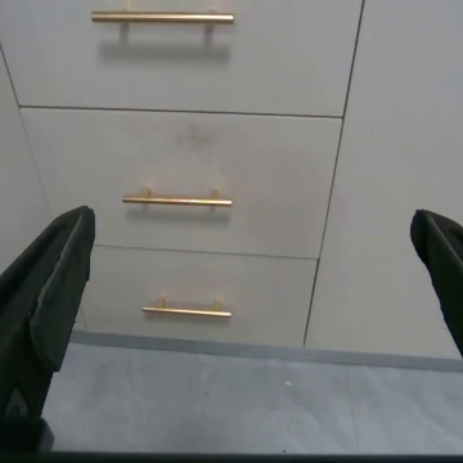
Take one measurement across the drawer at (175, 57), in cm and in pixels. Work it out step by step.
Physical size ≈ 39.0 cm
Edge pixels: (5, 57), (351, 57)
Size in pixels = 351 − 5 = 346 px
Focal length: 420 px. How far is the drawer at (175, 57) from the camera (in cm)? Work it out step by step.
Depth = focal length × physical size ÷ size in pixels = 420 × 39.0 ÷ 346 = 47.3 cm
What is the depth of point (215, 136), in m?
0.53
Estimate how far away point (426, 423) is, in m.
0.74
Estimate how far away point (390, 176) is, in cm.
53.8
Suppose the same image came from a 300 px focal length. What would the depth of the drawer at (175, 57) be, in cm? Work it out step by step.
Depth = focal length × physical size ÷ size in pixels = 300 × 39.0 ÷ 346 = 33.8 cm
